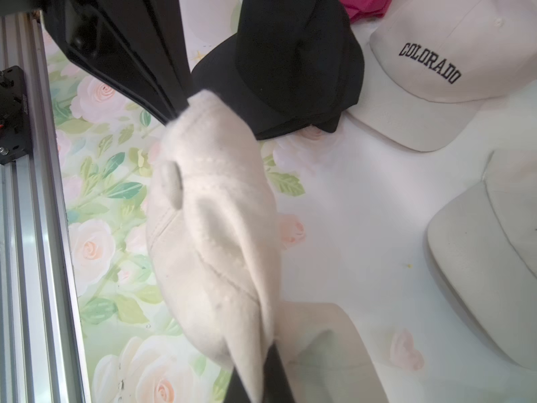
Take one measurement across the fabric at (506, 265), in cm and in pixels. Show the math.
Physical span ~ 23.4 cm
Opposite edges: (506, 150), (506, 353)
Apparent span = 353 - 150 = 203 px
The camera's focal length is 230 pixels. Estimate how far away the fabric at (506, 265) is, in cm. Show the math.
Distance = focal length * physical span / apparent span = 230 * 23.4 / 203 = 26.5 cm
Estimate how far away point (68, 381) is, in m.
0.262
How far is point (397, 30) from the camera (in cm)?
31.7
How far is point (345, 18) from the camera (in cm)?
25.5
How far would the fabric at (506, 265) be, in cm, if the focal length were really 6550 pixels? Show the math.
Distance = focal length * physical span / apparent span = 6550 * 23.4 / 203 = 755.0 cm
